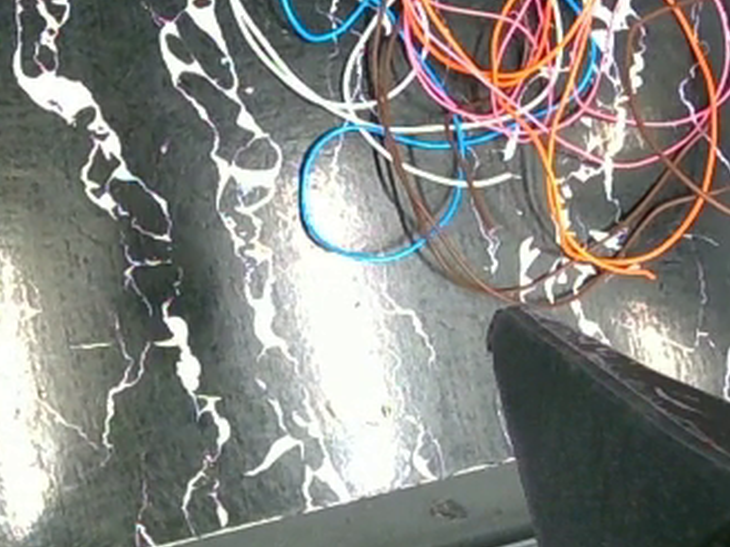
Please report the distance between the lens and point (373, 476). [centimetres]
34.6 centimetres

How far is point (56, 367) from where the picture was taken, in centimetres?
31.5 centimetres

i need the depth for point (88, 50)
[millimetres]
309 millimetres

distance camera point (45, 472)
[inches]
12.5 inches

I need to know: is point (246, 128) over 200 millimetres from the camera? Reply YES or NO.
YES

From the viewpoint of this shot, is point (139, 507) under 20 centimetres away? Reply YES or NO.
NO

